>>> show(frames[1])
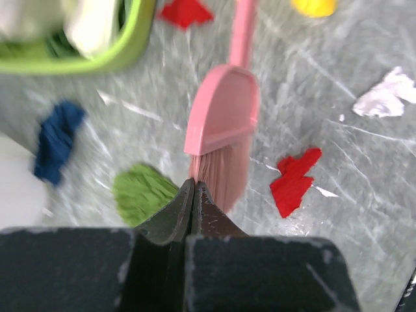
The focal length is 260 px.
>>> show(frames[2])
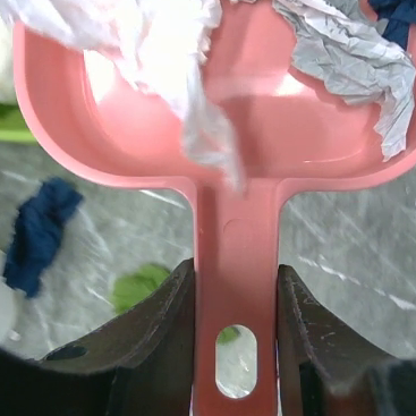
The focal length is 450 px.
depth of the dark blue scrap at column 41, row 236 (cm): 42
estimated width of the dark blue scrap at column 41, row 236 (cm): 5
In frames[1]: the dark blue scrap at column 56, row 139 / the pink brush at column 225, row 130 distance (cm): 26
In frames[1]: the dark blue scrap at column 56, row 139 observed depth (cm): 32
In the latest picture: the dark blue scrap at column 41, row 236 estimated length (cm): 11
